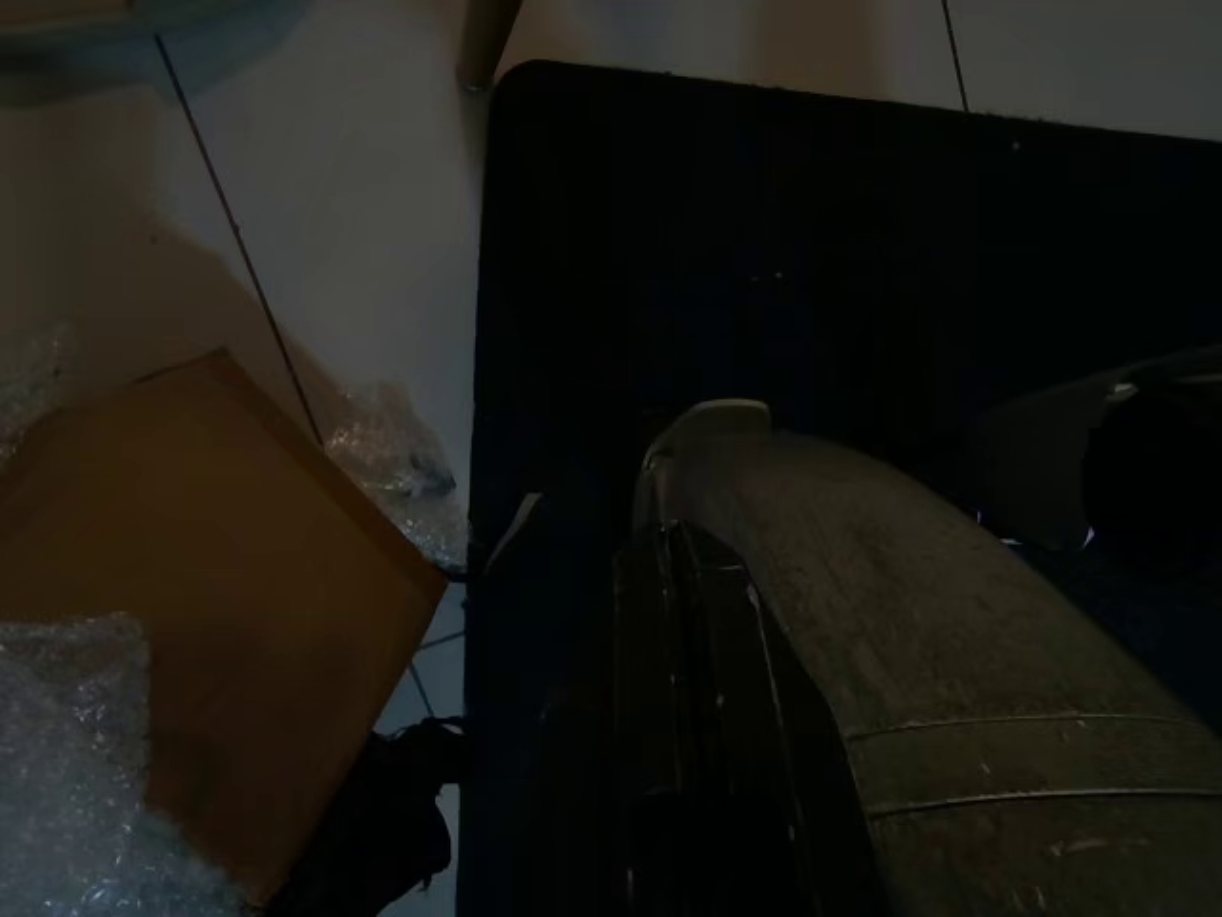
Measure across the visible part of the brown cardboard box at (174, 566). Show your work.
Actual size ≈ 24.1 cm
Edge pixels: (37, 426), (357, 752)
Apparent size = √((357 − 37)² + (752 − 426)²) = 457 px
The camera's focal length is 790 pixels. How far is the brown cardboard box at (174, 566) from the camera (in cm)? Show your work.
Depth = focal length × actual size ÷ apparent size = 790 × 24.1 ÷ 457 = 41.7 cm
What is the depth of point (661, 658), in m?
0.078
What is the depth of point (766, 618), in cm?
8.3
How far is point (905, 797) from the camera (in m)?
0.101
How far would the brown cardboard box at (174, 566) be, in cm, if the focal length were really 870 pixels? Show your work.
Depth = focal length × actual size ÷ apparent size = 870 × 24.1 ÷ 457 = 45.9 cm
